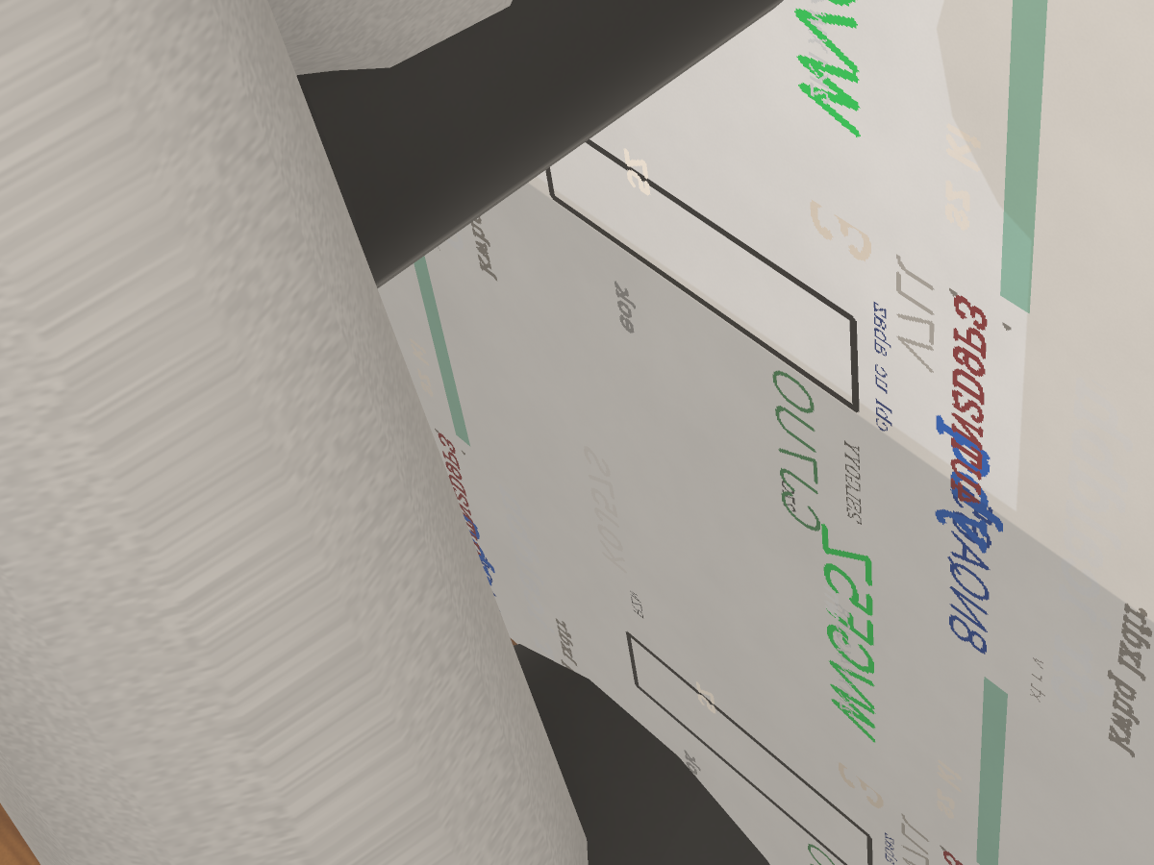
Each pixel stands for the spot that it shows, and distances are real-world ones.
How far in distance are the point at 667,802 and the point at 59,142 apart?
0.507 ft

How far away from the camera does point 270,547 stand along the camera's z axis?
0.23 m

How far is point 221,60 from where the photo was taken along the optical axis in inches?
8.08

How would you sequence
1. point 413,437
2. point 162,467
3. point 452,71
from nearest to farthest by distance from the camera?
1. point 162,467
2. point 413,437
3. point 452,71

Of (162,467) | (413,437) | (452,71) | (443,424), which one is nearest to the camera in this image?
(162,467)

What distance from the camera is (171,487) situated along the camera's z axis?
217mm

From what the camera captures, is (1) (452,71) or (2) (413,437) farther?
(1) (452,71)

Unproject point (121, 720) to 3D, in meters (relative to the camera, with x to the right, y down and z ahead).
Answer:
(-0.048, 0.031, 0.234)

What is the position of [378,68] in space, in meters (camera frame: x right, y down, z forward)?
(-0.026, -0.047, 0.284)

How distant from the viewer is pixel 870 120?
0.66m

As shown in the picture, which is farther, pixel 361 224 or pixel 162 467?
pixel 361 224

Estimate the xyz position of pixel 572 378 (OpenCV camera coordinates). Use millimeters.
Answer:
(-2, -23, 946)

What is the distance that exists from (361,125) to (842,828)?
0.78 m

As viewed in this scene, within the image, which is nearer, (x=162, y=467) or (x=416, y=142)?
(x=162, y=467)

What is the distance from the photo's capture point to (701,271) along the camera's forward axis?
797 mm

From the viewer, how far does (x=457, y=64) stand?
0.957 feet

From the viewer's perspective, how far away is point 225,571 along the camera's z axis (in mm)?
226

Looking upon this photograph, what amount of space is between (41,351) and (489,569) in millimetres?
988

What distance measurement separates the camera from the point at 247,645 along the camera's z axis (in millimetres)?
232

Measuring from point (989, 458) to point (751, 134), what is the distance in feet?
0.43

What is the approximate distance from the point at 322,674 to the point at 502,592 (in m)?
0.95

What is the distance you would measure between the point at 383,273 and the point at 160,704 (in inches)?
3.58

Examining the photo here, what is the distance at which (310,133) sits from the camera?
0.23 m
